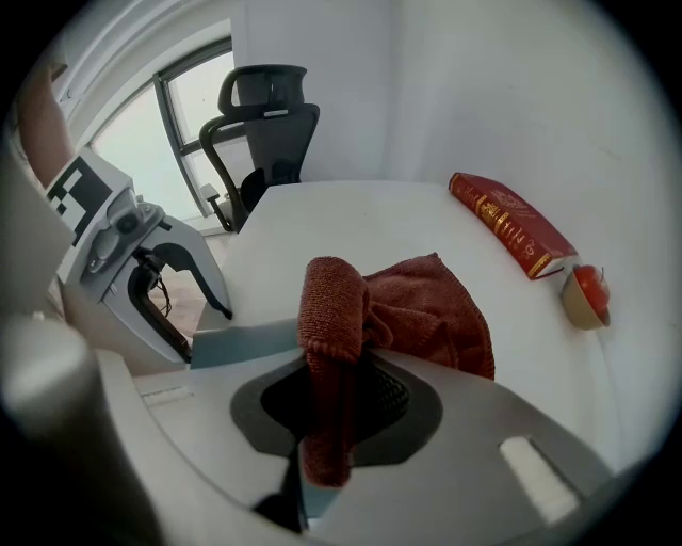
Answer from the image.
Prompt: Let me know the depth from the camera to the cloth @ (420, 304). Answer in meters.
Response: 0.127 meters

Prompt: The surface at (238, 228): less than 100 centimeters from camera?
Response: Yes

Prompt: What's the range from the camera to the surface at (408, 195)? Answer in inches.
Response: 12.1 inches

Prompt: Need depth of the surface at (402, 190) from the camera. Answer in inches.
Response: 12.7 inches

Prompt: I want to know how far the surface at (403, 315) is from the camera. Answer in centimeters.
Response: 11.9 centimeters

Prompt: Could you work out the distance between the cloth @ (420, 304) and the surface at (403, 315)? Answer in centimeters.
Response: 2.1 centimeters

